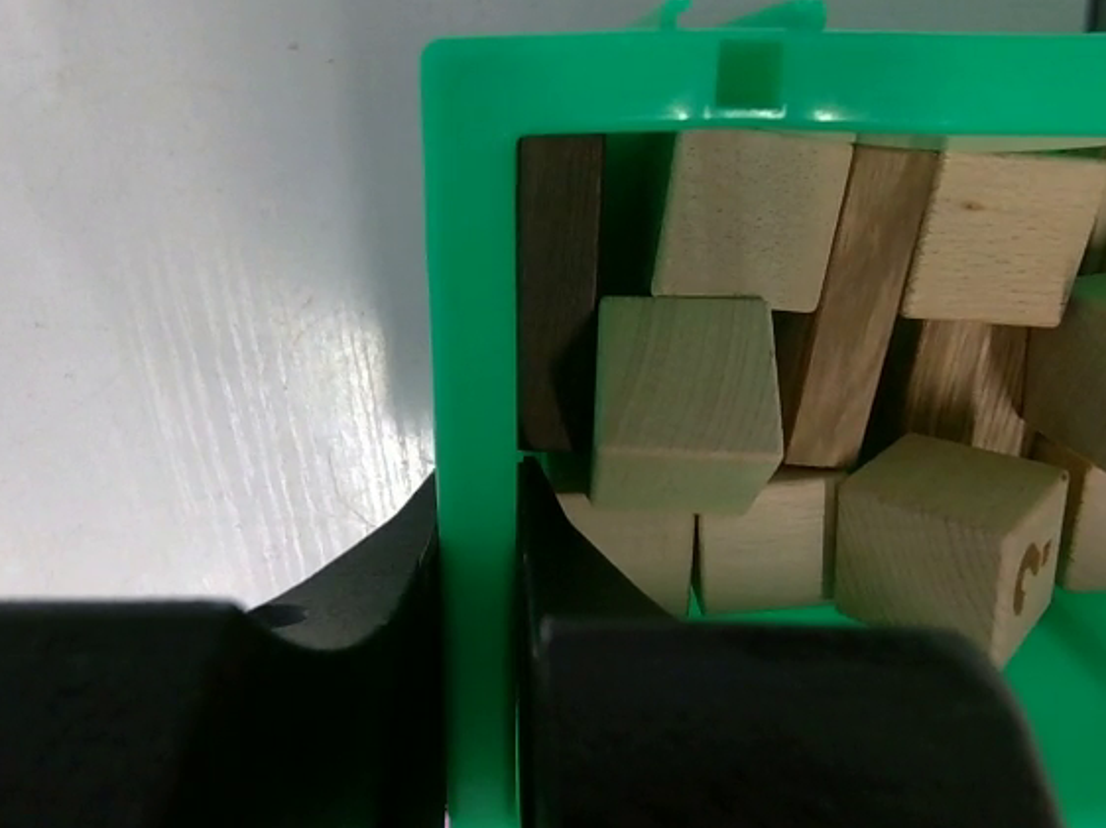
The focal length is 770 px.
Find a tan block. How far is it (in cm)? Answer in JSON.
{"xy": [752, 195], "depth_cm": 12.9}
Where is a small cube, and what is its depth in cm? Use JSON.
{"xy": [949, 526], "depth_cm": 13.4}
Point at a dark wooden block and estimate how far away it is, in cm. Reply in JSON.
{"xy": [559, 168], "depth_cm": 12.6}
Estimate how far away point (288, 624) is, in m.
0.07
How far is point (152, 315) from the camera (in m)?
0.17
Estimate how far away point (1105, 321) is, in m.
0.13
